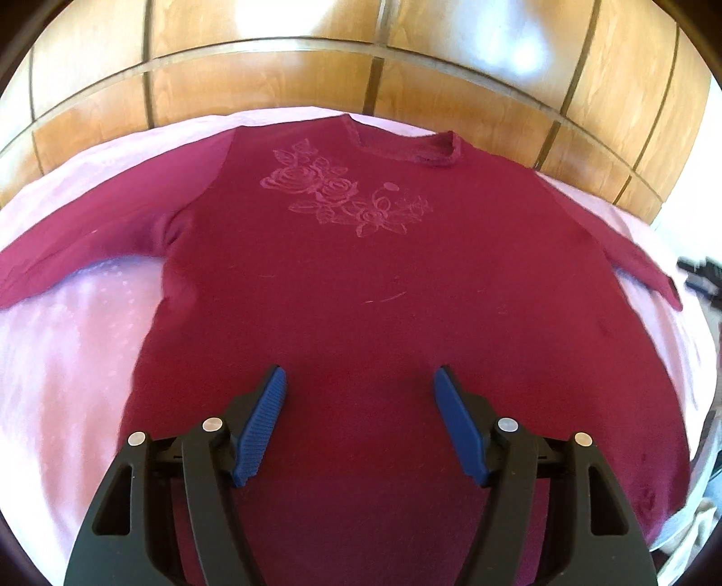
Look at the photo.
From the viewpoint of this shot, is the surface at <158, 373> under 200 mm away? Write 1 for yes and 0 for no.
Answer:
1
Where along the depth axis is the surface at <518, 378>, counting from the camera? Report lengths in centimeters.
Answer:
I'd estimate 13.8 cm.
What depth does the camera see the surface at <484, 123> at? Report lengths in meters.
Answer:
That's 0.396 m.
